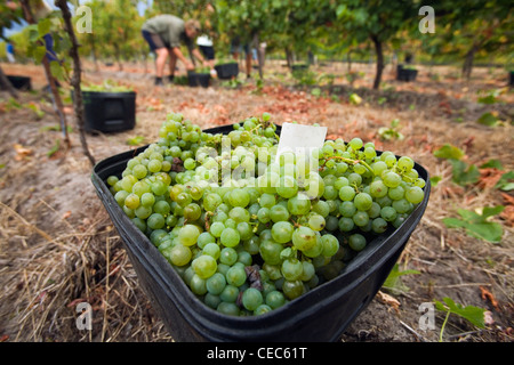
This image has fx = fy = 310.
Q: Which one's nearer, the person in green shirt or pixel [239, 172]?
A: Pixel [239, 172] is closer to the camera.
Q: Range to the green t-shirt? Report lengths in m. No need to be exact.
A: Somewhere near 4.8 m.
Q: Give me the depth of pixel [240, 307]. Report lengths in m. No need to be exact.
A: Looks like 0.5 m.
